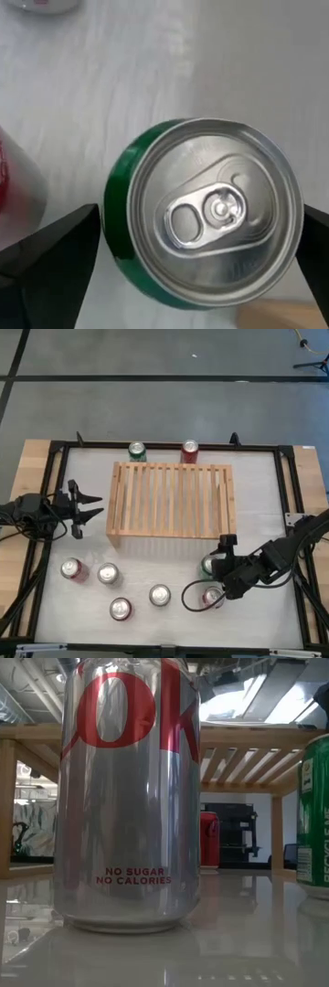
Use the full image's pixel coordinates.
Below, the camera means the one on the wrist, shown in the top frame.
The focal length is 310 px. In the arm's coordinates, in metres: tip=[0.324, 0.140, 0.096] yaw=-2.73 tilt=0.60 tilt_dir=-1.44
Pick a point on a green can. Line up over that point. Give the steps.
Green can: pixel (203, 213)
Spot straight below the gripper: (198, 222)
Offset right in the image: about -0.005 m
Offset up in the image: about 0.002 m
Image right, in the arm's axes = (cos(yaw), sin(yaw)) = (cos(-2.73), sin(-2.73)) = (-0.916, -0.400)
Image up, in the arm's axes = (-sin(yaw), cos(yaw)) = (0.400, -0.916)
Move = offset right * image right + offset up * image up = -0.005 * (-0.916, -0.400) + 0.002 * (0.400, -0.916) = (0.005, 0.000) m
New position = tip + move = (0.324, 0.140) + (0.005, 0.000) = (0.329, 0.140) m
Distance to move = sqrt(0.005^2 + 0.000^2) = 0.005 m
Lined up already (within 0.02 m)? 0.005 < 0.02, so yes
